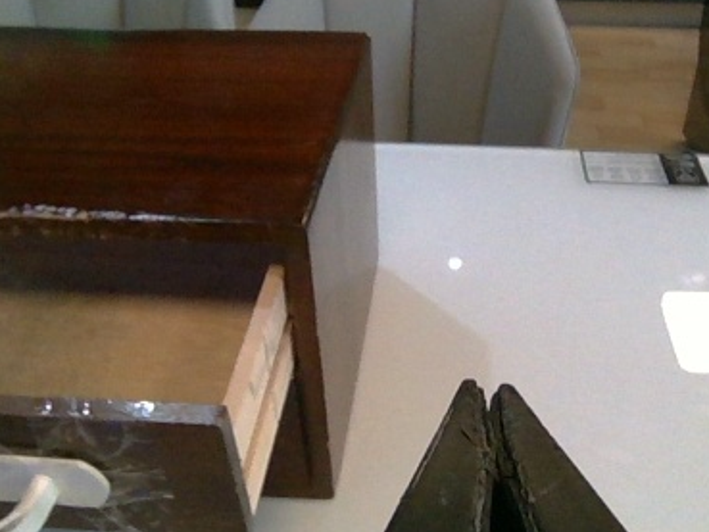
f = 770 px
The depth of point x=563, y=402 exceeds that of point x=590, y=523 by 49.2cm.
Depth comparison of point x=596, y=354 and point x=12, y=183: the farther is point x=596, y=354.
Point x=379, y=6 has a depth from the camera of 118.7cm.
